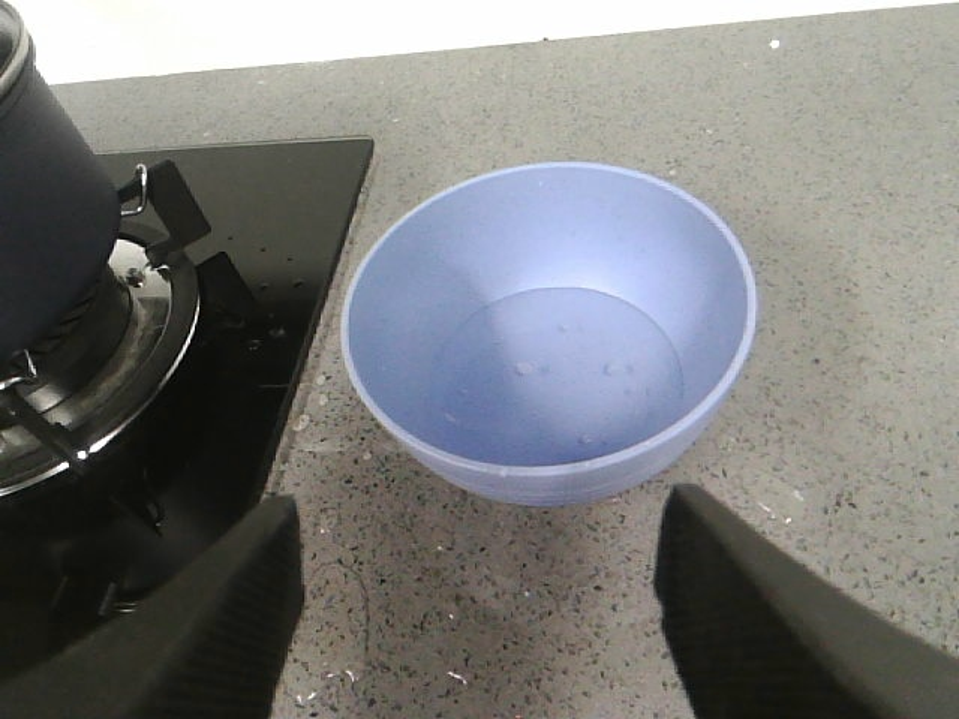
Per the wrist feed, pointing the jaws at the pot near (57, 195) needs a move up.
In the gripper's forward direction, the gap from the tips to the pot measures 19.3 centimetres.
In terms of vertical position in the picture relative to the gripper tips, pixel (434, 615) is further down.
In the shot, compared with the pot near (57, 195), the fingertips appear lower.
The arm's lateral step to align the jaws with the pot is 16.4 centimetres to the left.
